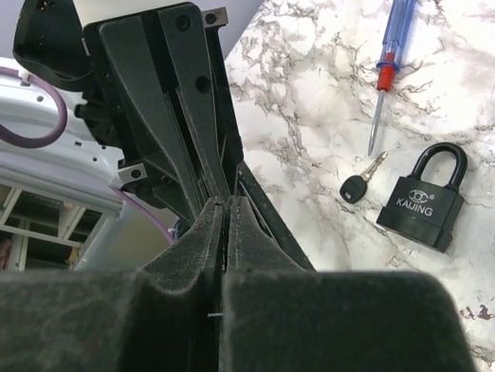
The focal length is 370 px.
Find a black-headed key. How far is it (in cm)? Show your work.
Pixel: (354, 187)
Edge pixels: (343, 199), (387, 155)
Span in the image = √((387 − 343)² + (199 − 155)²) = 62 px
Actual span ≈ 6.2 cm
Depth = focal length × actual span ÷ span in the image = 370 × 6.2 ÷ 62 = 37.0 cm
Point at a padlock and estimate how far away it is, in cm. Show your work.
Pixel: (421, 210)
Edge pixels: (409, 238), (453, 144)
Span in the image = √((453 − 409)² + (238 − 144)²) = 104 px
Actual span ≈ 8.8 cm
Depth = focal length × actual span ÷ span in the image = 370 × 8.8 ÷ 104 = 31.3 cm
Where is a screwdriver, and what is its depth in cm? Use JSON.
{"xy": [402, 9], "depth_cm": 40.1}
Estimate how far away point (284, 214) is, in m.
0.45
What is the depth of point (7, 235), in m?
2.56
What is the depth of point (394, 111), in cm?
38.1
